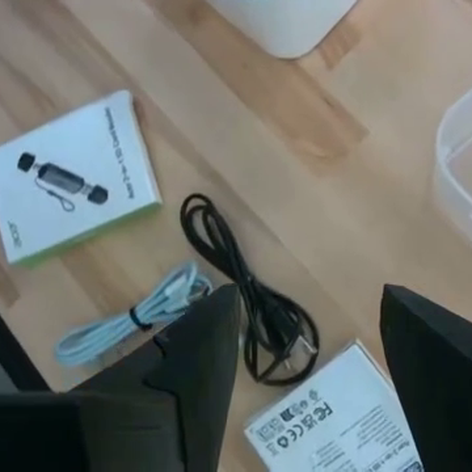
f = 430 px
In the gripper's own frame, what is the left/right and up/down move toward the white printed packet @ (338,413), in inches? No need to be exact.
right by 1; down by 5

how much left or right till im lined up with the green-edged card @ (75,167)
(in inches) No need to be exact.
left by 6

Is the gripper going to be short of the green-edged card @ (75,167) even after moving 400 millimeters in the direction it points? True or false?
false

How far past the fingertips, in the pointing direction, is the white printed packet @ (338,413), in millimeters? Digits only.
93

